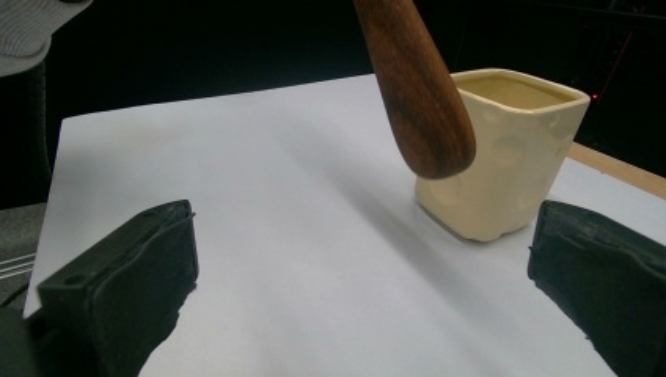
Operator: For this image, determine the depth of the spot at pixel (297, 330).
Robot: Around 19.8 centimeters.
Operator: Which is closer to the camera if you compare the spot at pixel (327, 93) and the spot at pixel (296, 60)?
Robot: Pretty sure it's the spot at pixel (327, 93).
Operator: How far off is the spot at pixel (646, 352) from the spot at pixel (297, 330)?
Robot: Just about 16.6 centimeters.
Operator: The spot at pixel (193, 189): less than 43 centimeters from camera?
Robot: yep
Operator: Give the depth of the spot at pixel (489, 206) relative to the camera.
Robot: 23.7 centimeters, roughly.
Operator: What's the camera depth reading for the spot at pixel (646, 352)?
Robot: 6.0 centimeters, roughly.
